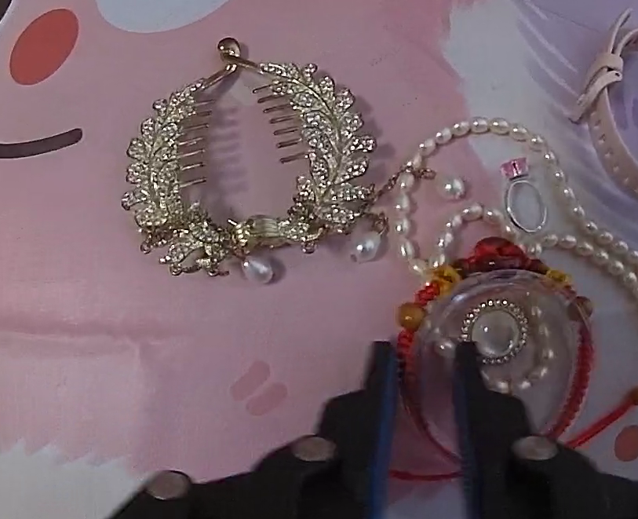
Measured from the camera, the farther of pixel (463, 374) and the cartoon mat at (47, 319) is the cartoon mat at (47, 319).
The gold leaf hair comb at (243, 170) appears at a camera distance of 14.3 cm.
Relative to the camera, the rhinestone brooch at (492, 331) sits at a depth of 13.0 cm.
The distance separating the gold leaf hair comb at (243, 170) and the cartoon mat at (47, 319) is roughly 8.2 cm.
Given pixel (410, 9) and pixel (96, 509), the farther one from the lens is pixel (410, 9).
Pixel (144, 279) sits 14.0 cm from the camera.
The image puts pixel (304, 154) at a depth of 14.2 cm.
